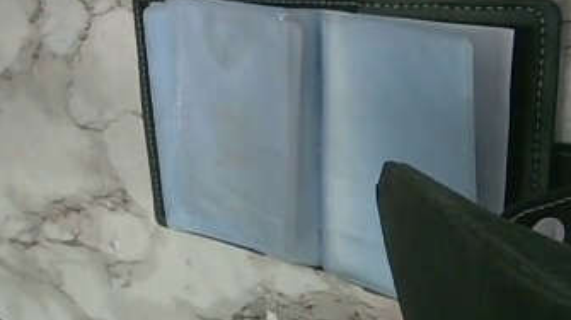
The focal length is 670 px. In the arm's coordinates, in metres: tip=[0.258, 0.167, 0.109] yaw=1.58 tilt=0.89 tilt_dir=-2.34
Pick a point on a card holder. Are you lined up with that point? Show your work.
Card holder: pixel (261, 70)
Going straight down, the gripper lands at: (363, 94)
Error right in the image ≈ -0.039 m
Error up in the image ≈ 0.001 m
Image right, in the arm's axes = (cos(yaw), sin(yaw)) = (cos(1.58), sin(1.58)) = (-0.009, 1.000)
Image up, in the arm's axes = (-sin(yaw), cos(yaw)) = (-1.000, -0.009)
Move = error right · image right + error up · image up = -0.039 · (-0.009, 1.000) + 0.001 · (-1.000, -0.009) = (-0.001, -0.039) m
Goal = tip + move = (0.258, 0.167) + (-0.001, -0.039) = (0.257, 0.128) m
Length of the move = √((-0.001)² + (-0.039)²) = 0.039 m
Lined up (within 0.02 m)? 0.039 ≥ 0.02, so no
